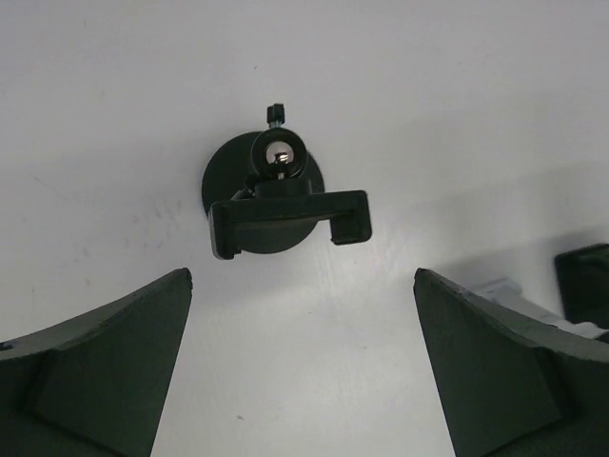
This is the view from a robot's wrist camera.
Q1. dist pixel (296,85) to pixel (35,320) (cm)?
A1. 31.9

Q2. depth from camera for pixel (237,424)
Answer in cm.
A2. 34.9

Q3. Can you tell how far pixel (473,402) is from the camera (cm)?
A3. 9.7

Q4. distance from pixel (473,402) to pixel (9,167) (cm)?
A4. 39.4

